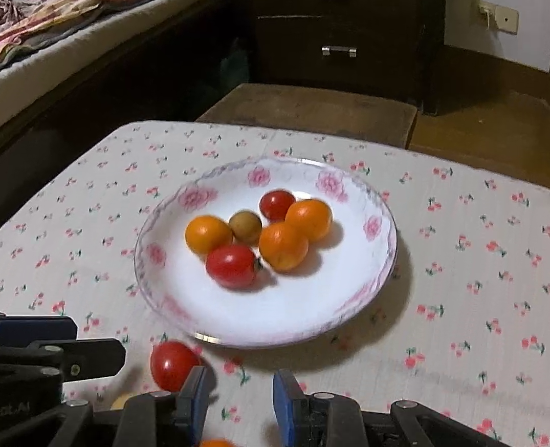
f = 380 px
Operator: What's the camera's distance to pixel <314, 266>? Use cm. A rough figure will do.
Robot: 28 centimetres
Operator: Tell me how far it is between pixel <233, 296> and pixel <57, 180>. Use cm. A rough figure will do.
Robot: 31 centimetres
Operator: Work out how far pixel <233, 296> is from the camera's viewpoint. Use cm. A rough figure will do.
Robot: 26 centimetres
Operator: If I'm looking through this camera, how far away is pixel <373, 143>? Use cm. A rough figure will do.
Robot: 39 centimetres
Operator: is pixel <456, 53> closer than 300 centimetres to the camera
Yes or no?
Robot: Yes
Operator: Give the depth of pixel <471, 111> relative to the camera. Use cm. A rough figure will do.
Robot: 105 centimetres
